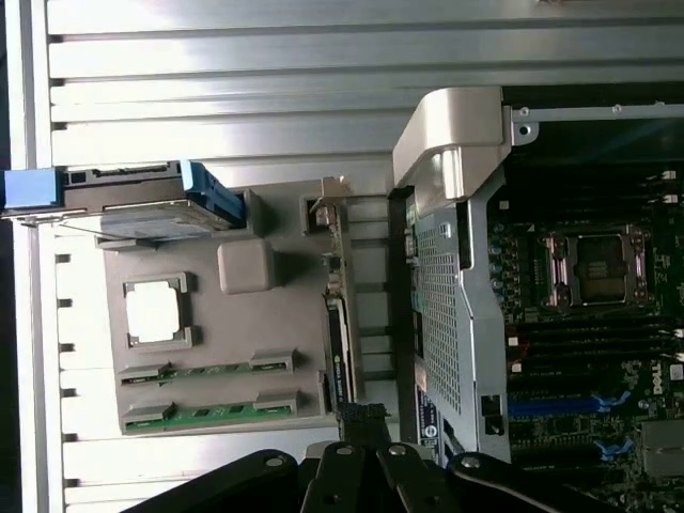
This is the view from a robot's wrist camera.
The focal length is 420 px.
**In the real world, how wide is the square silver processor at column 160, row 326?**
Best guess: 48 mm.

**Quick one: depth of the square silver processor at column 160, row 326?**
Looks like 351 mm.

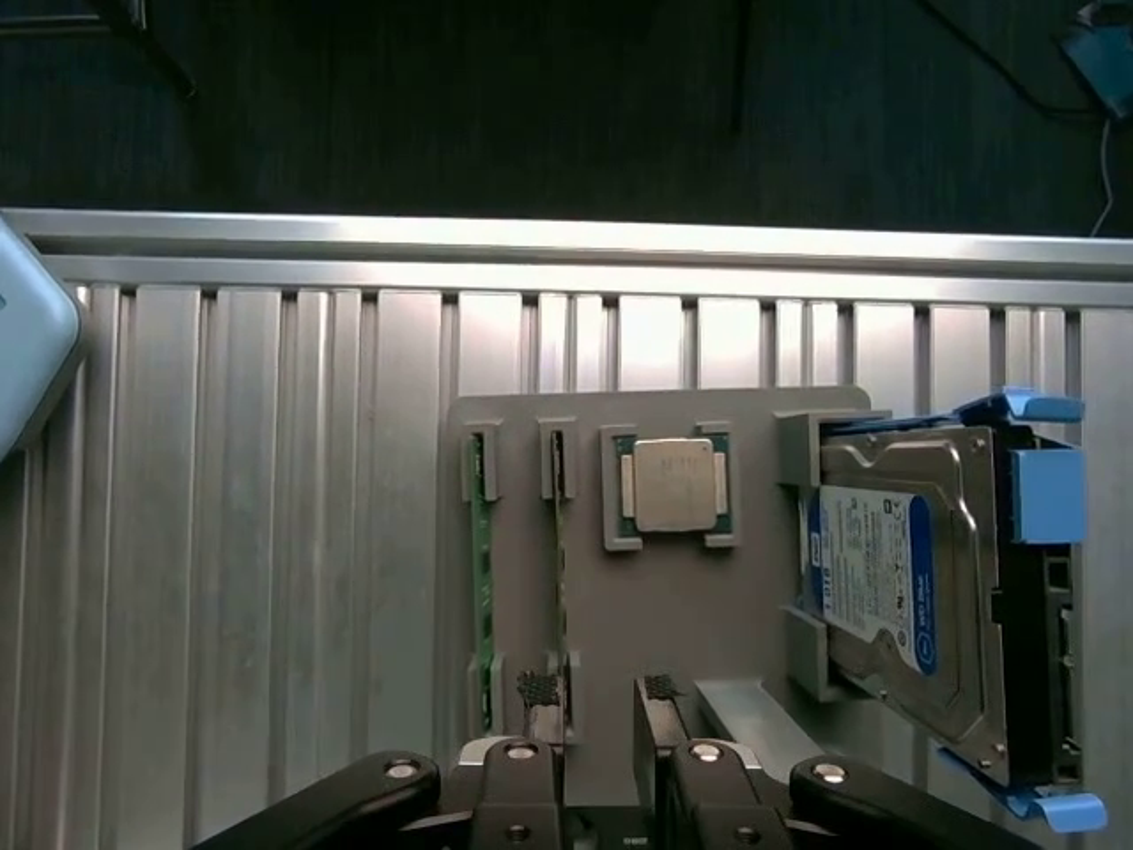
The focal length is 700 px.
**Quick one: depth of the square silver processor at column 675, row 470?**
Looks like 324 mm.

